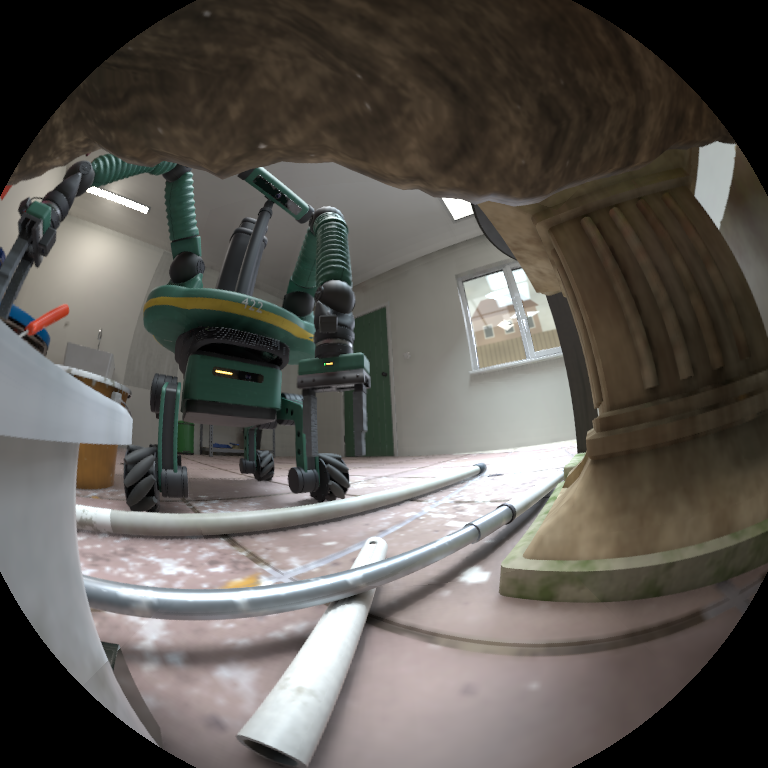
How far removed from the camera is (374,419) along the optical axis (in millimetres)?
3228

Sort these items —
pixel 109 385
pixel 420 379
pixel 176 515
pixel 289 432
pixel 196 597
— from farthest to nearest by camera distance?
pixel 289 432 > pixel 420 379 > pixel 109 385 > pixel 176 515 > pixel 196 597

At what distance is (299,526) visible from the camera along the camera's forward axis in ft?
1.176

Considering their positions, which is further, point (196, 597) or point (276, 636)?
point (276, 636)

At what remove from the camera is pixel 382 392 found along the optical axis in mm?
3231

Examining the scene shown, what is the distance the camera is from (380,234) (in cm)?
281.9

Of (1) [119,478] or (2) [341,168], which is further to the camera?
(2) [341,168]

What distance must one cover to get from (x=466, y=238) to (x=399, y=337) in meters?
1.612

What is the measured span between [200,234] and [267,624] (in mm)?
3703

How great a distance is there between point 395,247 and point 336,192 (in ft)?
3.772

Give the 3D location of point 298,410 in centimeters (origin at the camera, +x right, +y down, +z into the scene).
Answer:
(-19.6, 6.1, 56.5)

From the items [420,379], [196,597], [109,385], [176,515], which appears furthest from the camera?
[420,379]

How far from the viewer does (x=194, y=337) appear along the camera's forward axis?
1.492 feet

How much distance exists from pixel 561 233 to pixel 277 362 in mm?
672

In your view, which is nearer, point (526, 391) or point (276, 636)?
point (276, 636)

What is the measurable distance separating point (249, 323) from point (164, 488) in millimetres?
424

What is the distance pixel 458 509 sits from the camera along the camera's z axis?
42.8 cm

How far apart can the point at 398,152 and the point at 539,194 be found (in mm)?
77

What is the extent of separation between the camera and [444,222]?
8.575 ft

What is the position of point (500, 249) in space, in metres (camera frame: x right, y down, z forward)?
(0.217, -0.251, 0.401)

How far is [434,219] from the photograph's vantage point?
2.573m

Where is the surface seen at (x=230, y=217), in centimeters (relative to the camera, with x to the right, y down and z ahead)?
(-177.3, -192.3, 216.5)

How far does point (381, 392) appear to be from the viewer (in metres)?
3.239
